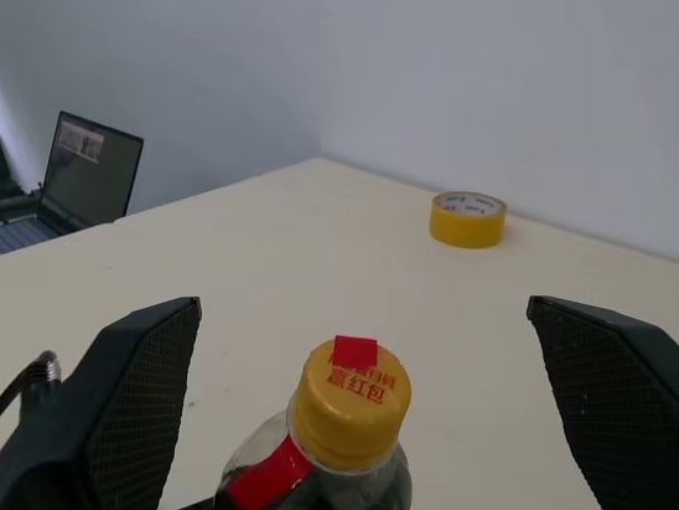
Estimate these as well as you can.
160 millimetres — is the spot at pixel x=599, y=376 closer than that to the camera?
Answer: Yep.
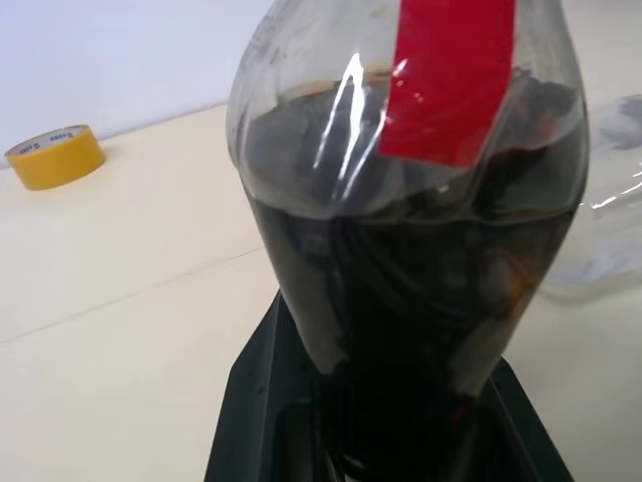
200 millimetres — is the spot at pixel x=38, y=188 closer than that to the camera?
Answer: Nope.
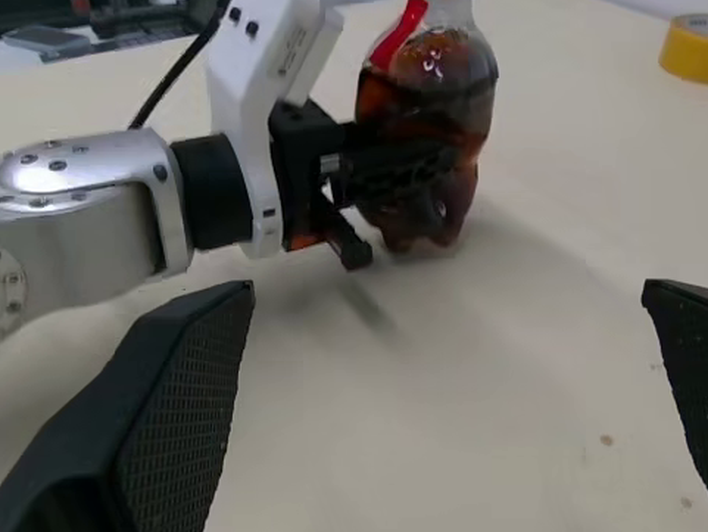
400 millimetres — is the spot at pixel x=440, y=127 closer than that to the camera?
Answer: Yep.
